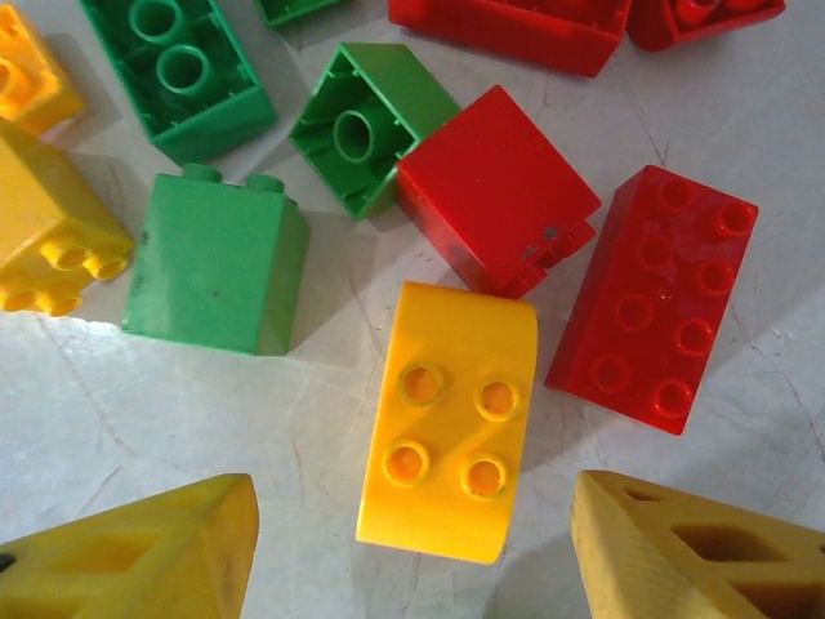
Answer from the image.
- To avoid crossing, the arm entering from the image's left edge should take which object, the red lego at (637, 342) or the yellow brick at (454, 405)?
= the yellow brick
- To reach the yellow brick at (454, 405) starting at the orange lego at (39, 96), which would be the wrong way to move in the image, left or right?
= left
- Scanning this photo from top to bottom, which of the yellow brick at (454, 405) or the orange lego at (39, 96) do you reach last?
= the yellow brick
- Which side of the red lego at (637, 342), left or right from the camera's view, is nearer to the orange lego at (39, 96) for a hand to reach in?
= left
